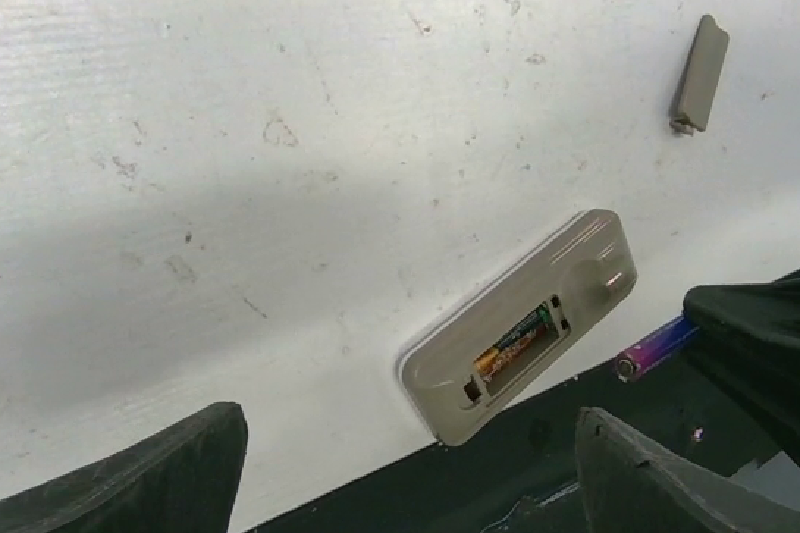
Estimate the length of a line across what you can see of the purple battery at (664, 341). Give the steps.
True size ≈ 3.2 cm
Edge pixels: (617, 374), (691, 323)
Size in the image = √((691 − 617)² + (374 − 323)²) = 90 px
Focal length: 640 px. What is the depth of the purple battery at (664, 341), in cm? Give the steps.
Depth = focal length × true size ÷ size in the image = 640 × 3.2 ÷ 90 = 22.8 cm
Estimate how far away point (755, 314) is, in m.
0.207
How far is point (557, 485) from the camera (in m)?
0.348
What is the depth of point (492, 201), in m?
0.282
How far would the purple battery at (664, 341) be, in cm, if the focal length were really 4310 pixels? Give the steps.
Depth = focal length × true size ÷ size in the image = 4310 × 3.2 ÷ 90 = 153.2 cm
